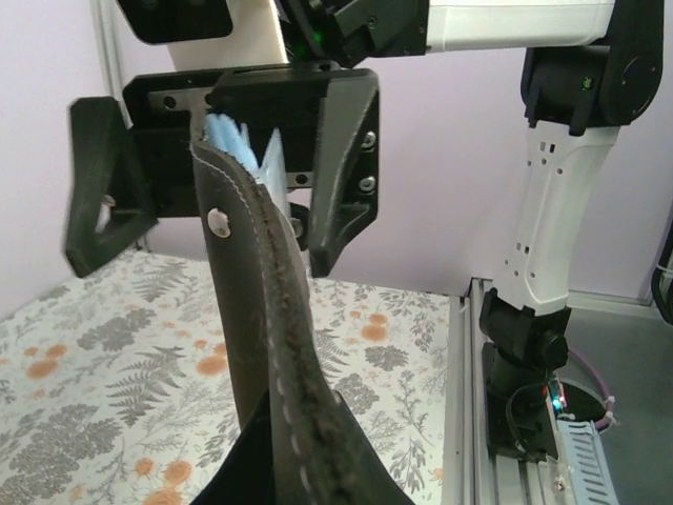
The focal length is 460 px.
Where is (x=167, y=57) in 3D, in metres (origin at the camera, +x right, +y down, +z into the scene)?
(-0.323, -0.373, 0.840)

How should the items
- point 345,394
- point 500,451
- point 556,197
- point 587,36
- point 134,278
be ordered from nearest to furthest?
1. point 587,36
2. point 556,197
3. point 500,451
4. point 345,394
5. point 134,278

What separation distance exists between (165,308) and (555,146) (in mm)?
619

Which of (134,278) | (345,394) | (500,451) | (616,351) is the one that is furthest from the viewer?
(134,278)

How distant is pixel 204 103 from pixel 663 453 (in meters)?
0.60

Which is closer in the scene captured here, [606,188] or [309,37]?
[309,37]

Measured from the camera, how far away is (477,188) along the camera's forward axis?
2.666 feet

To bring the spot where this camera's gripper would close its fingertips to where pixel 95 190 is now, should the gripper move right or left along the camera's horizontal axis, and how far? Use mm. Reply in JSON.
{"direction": "left", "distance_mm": 84}

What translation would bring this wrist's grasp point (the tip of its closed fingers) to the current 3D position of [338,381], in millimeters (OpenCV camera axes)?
(8, 139, 519)

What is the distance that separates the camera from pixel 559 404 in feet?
1.94

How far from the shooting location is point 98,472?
0.46 m

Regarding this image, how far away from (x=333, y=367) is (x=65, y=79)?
68.6cm

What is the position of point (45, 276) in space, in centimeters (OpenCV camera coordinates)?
(-53.2, 4.3, 78.3)

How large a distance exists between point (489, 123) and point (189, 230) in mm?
631

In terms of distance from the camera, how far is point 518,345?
50.9 cm

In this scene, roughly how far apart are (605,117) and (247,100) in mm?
344

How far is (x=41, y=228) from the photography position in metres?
0.76

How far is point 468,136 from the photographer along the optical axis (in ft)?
2.56

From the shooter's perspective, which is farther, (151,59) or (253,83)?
(151,59)

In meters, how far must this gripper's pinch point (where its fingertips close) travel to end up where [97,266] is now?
0.11

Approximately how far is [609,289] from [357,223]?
0.79 meters

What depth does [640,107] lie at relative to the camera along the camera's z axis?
16.00 inches

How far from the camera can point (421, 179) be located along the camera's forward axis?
82.5 cm

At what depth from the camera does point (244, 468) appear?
60 millimetres

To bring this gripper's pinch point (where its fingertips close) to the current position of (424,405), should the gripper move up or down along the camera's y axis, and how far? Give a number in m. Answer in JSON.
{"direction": "down", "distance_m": 0.158}

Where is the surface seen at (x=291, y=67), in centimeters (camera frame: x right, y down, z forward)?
(-2.0, -8.0, 19.7)

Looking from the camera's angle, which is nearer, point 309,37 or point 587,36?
point 309,37
